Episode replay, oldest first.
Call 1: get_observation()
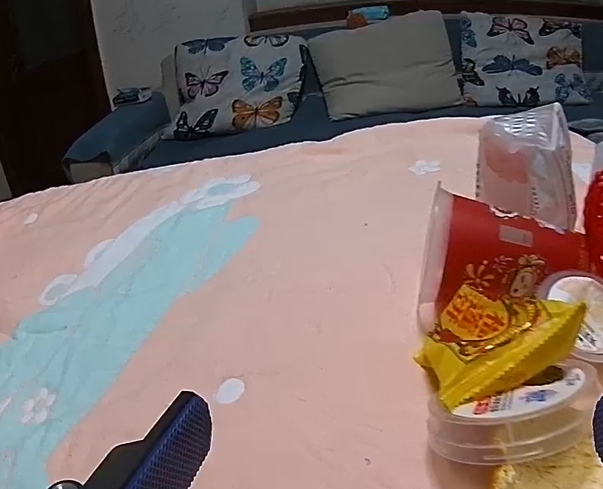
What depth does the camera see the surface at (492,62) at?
1806mm
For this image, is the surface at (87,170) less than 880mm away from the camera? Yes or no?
no
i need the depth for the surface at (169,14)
1997mm
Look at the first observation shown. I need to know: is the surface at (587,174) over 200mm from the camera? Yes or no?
yes
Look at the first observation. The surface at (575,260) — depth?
271mm
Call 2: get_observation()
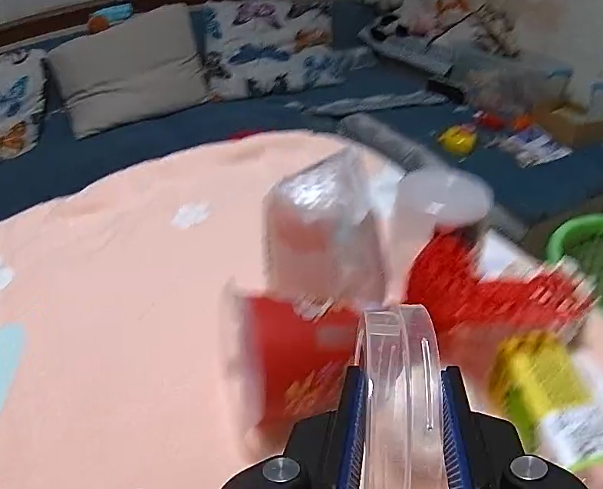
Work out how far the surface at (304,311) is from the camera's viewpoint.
258mm
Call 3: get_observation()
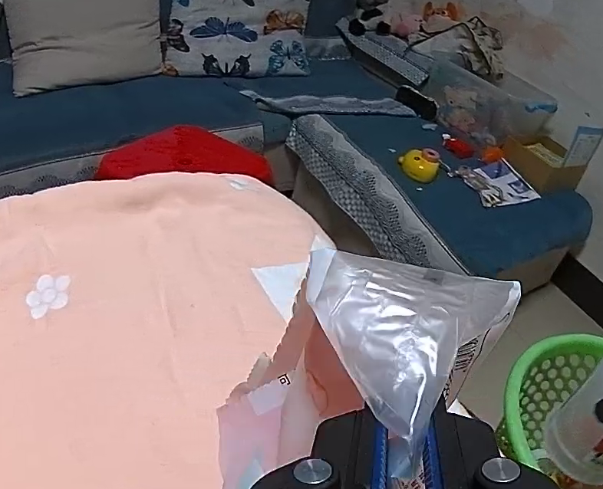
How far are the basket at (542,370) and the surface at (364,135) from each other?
1097mm
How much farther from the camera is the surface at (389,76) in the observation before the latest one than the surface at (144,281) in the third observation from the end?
1647mm
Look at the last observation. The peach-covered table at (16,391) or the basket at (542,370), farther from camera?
the basket
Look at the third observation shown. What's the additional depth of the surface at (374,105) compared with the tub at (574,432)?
1342mm
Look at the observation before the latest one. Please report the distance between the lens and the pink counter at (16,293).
386mm
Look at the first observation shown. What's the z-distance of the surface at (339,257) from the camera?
407mm
